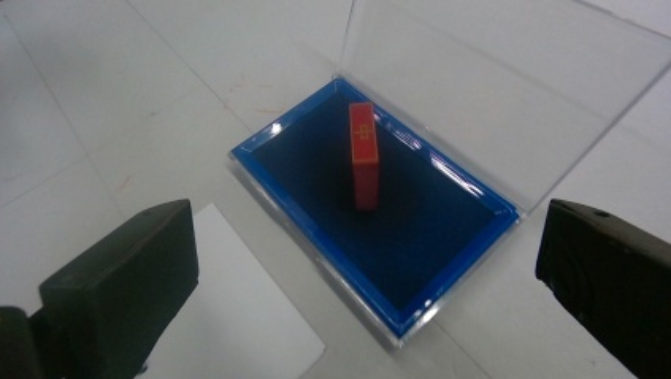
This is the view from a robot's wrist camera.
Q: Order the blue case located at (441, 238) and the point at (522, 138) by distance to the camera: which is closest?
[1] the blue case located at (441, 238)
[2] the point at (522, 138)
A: [1] the blue case located at (441, 238)
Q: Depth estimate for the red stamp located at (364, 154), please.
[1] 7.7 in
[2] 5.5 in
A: [2] 5.5 in
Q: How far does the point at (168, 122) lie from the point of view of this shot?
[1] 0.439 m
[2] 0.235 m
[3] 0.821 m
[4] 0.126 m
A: [2] 0.235 m
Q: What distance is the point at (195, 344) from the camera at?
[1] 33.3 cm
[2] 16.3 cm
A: [2] 16.3 cm
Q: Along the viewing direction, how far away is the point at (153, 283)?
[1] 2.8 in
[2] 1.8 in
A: [1] 2.8 in
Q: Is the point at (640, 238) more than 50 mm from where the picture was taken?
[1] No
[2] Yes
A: [2] Yes
